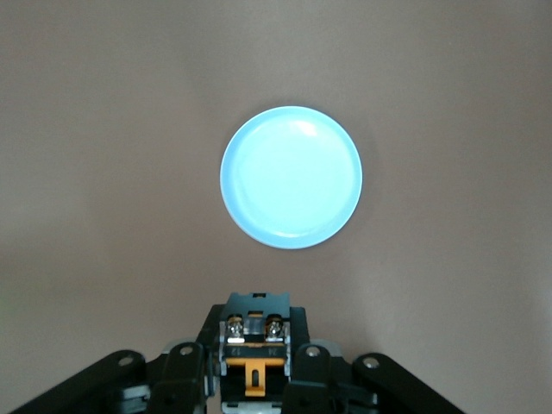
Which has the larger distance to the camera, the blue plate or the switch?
the blue plate
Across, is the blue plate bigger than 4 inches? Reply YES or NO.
YES
